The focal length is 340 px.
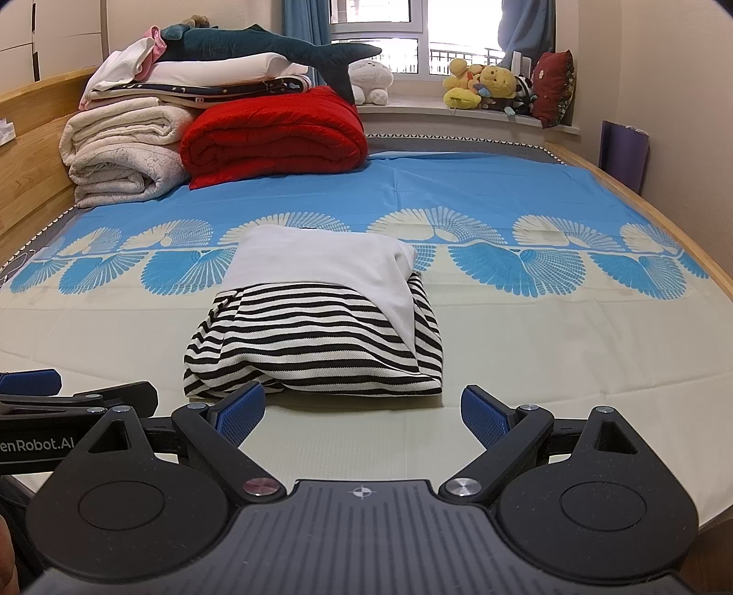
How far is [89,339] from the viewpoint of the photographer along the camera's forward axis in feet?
1.393

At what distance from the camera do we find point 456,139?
4.108 feet

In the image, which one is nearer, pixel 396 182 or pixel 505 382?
pixel 505 382

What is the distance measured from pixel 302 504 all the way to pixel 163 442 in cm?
5.2

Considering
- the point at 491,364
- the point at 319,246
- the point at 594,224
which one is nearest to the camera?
the point at 491,364

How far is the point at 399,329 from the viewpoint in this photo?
360 mm

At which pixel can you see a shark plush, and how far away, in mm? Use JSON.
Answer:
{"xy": [275, 46], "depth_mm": 871}

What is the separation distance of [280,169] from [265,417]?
2.690 ft

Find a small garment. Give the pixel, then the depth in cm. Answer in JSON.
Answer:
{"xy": [321, 321], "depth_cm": 34.2}

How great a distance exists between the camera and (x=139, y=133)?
0.859m

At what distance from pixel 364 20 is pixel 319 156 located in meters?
1.598

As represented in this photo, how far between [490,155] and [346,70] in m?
0.575

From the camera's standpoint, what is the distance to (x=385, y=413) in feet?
1.085

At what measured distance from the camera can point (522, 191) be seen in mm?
818

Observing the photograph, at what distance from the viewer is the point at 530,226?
0.659 meters

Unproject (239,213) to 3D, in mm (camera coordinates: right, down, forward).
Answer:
(-300, -226, 754)

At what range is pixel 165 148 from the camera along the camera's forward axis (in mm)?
898

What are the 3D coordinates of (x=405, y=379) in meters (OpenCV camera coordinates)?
(0.037, 0.066, 0.317)

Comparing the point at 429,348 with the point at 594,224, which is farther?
the point at 594,224
